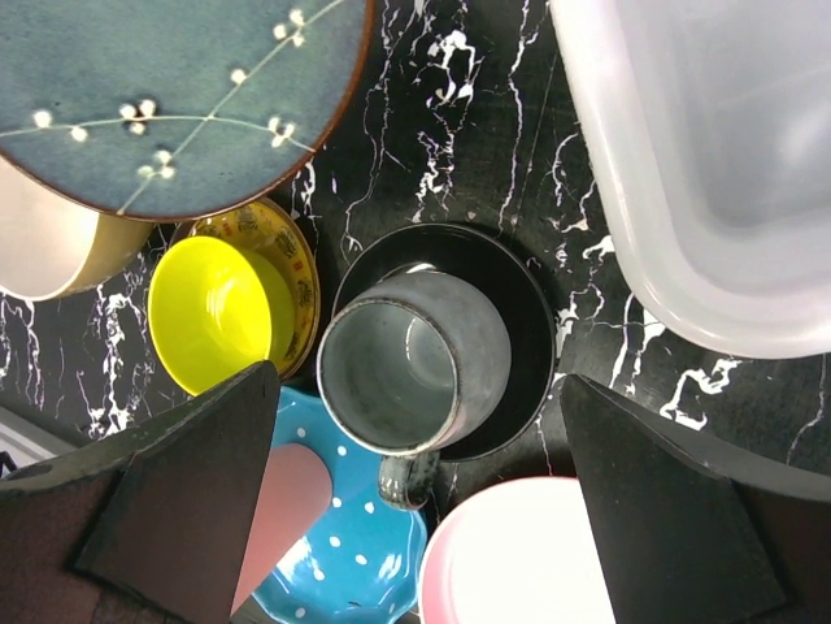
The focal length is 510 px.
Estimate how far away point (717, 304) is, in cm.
15.7
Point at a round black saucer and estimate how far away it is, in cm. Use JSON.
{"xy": [448, 247], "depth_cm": 30.3}
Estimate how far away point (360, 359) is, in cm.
29.7
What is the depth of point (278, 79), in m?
0.237
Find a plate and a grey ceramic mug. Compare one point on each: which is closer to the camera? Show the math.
Plate: at (151, 109), depth ≈ 24.4 cm
Grey ceramic mug: at (413, 358), depth ≈ 33.6 cm
Compare the depths: 24.4 < 33.6
Answer: plate
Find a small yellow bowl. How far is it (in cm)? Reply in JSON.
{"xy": [221, 306], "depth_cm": 38.8}
